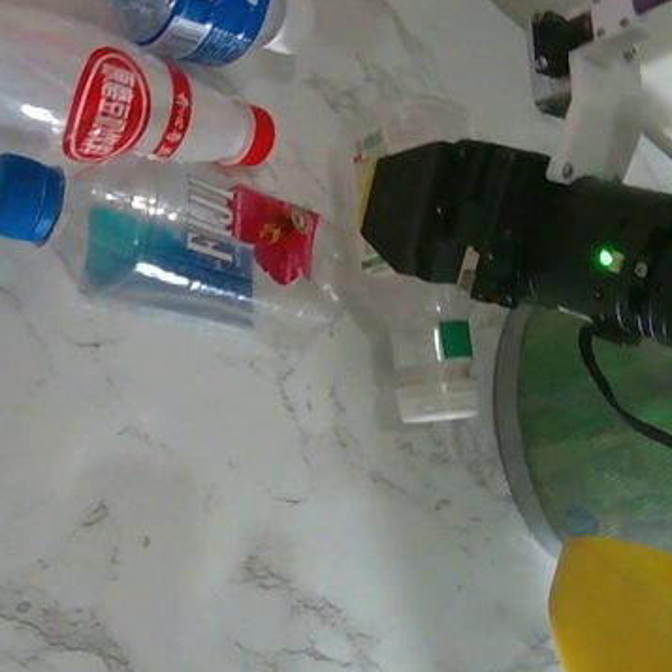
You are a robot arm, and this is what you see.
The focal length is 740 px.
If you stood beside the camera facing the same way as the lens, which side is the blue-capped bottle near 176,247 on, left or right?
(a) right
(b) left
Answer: (b) left
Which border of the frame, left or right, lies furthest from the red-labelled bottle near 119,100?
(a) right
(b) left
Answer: (a) right
